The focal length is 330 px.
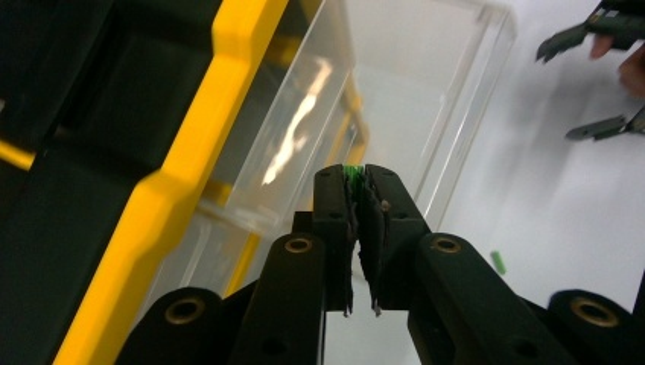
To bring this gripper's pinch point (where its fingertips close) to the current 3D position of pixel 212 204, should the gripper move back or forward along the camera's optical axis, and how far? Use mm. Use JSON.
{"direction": "forward", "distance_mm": 22}

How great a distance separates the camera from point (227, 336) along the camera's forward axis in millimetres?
59

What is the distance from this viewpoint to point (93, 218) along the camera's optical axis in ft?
0.393

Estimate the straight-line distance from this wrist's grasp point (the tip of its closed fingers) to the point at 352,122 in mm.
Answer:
220

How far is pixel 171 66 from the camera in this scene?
0.136 metres

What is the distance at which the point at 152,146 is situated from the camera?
0.130 meters

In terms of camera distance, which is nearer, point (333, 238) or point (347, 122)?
point (333, 238)

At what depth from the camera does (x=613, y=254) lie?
0.349 metres

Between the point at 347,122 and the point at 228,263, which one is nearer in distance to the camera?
the point at 228,263

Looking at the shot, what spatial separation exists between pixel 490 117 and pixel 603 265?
7.87 inches

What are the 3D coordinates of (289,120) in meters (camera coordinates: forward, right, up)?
(0.165, -0.015, 0.031)

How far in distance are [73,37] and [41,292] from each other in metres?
0.104

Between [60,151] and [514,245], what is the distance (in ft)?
1.350

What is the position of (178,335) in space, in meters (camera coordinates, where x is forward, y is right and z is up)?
(0.052, -0.023, -0.025)

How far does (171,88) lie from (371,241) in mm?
103

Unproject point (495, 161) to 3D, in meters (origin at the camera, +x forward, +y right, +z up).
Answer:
(0.392, 0.209, 0.024)

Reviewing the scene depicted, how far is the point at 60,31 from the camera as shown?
0.142 metres

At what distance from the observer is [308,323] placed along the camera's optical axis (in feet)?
0.171

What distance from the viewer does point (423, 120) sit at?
0.420 m

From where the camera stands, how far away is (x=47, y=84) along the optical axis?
13.7 cm

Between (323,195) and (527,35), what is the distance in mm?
456

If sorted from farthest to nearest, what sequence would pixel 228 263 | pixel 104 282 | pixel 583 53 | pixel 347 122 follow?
pixel 583 53 → pixel 347 122 → pixel 228 263 → pixel 104 282

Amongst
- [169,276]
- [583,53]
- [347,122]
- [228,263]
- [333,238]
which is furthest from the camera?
[583,53]

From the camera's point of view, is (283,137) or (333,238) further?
(283,137)

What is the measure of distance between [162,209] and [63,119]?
6.7 cm

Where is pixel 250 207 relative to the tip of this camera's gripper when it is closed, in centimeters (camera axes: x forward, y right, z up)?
(4.3, -4.4, -0.5)

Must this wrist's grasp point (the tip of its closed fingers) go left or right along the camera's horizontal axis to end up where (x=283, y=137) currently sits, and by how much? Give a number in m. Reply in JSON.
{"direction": "left", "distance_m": 0.029}
